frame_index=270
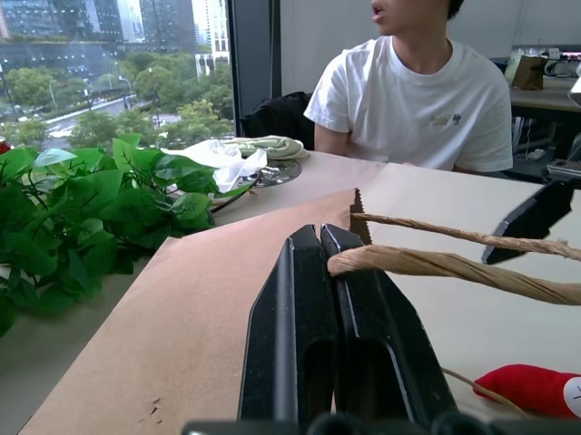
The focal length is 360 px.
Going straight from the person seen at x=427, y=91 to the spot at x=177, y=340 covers 85.8 cm.
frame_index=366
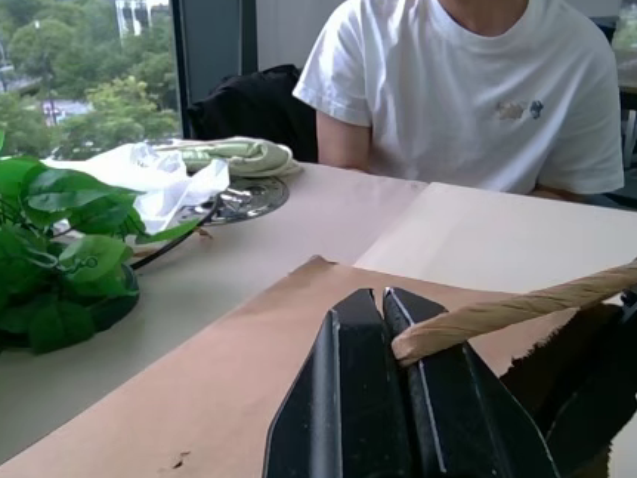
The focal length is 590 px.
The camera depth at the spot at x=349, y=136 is 94.5 cm.
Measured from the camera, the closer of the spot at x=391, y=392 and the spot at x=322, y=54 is the spot at x=391, y=392.
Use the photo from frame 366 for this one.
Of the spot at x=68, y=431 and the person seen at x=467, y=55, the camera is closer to the spot at x=68, y=431.
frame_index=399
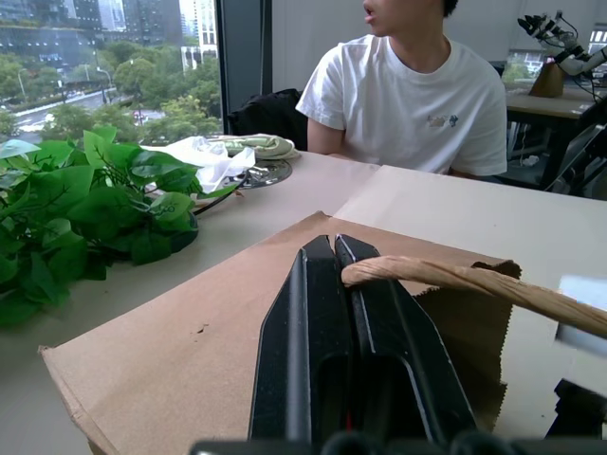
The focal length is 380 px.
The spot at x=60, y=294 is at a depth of 31.9 cm.
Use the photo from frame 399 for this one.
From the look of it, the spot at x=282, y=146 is 77.3 cm from the camera.
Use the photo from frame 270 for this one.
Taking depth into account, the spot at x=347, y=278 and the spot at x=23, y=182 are 40.6 cm apart.
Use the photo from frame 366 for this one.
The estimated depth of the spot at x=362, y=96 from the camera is 92.5 cm.
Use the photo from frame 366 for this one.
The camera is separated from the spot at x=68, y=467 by 15.3 cm.
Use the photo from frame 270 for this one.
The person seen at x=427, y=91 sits 84.1 cm from the camera.
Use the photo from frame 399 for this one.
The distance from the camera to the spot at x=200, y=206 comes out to 51.9 cm.
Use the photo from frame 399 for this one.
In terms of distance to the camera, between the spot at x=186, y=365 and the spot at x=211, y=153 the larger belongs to the spot at x=211, y=153.
